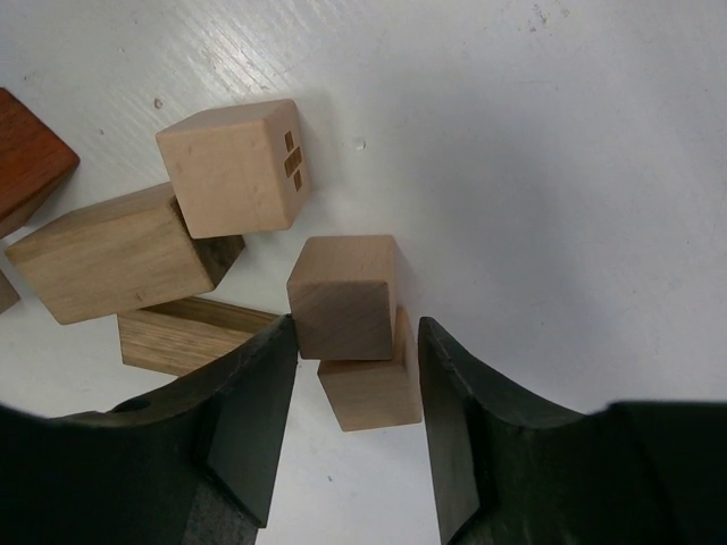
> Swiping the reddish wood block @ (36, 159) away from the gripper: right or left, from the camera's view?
left
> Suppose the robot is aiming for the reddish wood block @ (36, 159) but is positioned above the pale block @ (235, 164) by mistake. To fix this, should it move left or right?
left
